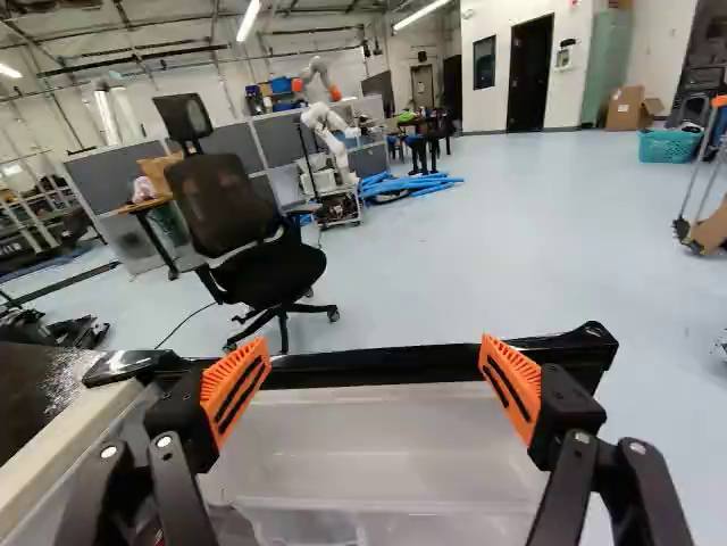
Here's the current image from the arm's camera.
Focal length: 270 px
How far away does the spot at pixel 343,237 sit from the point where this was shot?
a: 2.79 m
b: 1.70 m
a
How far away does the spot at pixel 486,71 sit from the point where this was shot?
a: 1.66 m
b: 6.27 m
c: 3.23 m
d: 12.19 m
b
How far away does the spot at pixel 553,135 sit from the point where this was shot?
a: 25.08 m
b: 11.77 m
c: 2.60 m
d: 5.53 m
d
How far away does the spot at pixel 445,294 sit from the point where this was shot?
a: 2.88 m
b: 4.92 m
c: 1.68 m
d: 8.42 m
c
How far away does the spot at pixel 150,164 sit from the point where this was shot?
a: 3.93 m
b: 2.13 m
b
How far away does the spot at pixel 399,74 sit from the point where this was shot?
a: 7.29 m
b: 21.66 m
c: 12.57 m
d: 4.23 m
a
